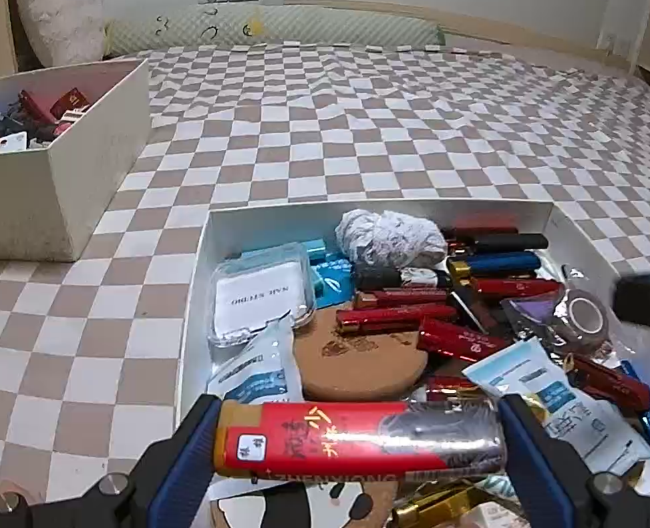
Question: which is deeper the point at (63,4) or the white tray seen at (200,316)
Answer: That would be the point at (63,4).

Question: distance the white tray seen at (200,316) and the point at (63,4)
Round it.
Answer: The distance is about 86 centimetres.

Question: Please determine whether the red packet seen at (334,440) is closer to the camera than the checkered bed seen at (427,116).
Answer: yes

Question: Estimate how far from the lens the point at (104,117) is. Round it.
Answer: I'd estimate 35 centimetres.

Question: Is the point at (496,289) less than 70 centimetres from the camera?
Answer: yes

